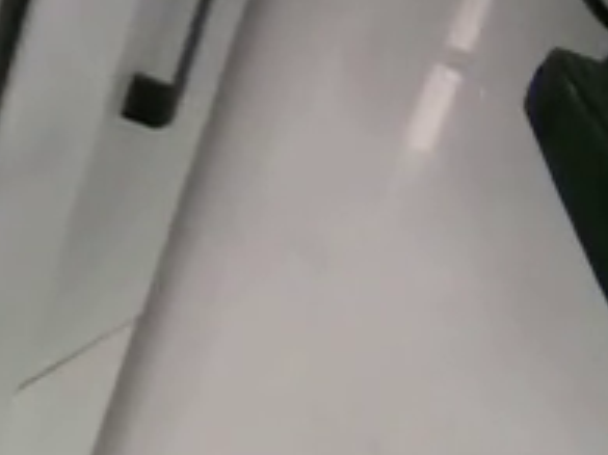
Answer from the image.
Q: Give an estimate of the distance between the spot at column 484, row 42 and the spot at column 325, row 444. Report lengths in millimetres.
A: About 263 millimetres.
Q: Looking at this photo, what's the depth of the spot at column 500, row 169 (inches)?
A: About 23.8 inches.
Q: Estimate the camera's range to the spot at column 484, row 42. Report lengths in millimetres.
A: About 593 millimetres.
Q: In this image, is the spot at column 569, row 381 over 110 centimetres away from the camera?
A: No.
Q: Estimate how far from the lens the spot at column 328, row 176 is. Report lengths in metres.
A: About 0.630 metres.
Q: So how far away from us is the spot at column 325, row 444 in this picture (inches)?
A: About 26.1 inches.
